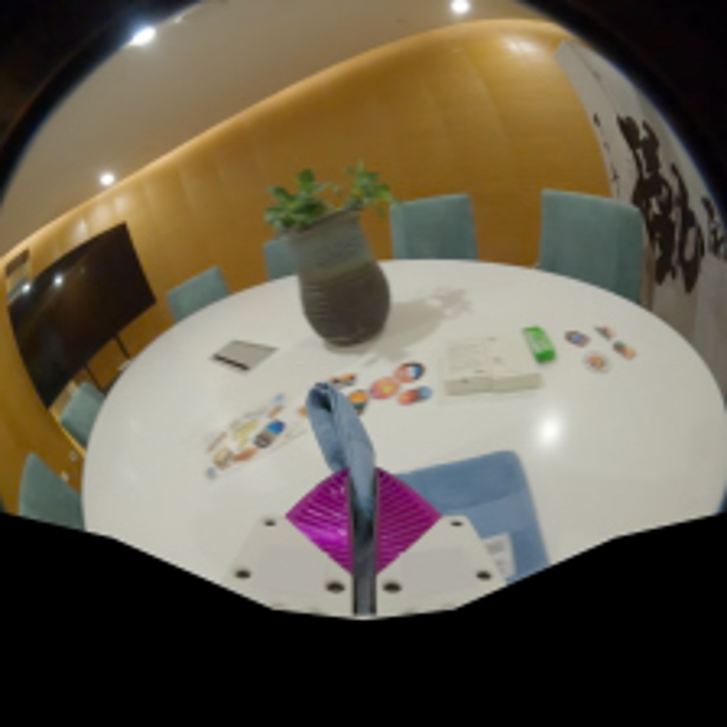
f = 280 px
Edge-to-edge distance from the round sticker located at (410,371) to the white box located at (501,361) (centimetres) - 4.9 cm
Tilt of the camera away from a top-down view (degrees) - 58°
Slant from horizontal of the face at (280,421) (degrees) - 1°
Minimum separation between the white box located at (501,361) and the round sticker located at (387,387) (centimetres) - 8.7 cm
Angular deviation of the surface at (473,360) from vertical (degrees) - 89°
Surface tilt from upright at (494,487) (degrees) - 88°
